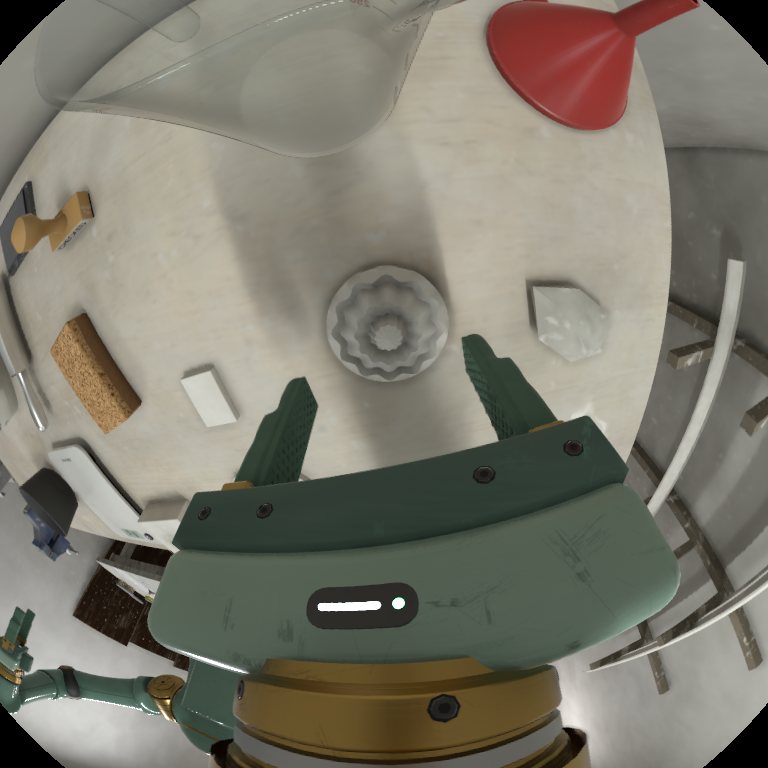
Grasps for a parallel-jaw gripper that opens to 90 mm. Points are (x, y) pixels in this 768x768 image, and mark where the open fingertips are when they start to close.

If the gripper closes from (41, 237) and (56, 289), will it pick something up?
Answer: No

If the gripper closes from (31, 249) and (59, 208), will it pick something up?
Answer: Yes

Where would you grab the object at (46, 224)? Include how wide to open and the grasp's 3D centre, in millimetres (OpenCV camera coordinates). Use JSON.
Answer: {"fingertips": [[37, 205], [48, 255]], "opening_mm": 49, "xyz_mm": [-265, -120, 98]}

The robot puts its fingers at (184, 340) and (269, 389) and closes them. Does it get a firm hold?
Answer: No

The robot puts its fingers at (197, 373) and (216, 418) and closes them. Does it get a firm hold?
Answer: No

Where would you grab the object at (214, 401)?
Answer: [[189, 402], [238, 389]]

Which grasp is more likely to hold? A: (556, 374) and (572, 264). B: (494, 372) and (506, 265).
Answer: A

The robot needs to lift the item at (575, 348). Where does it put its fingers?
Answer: [[557, 368], [573, 271]]

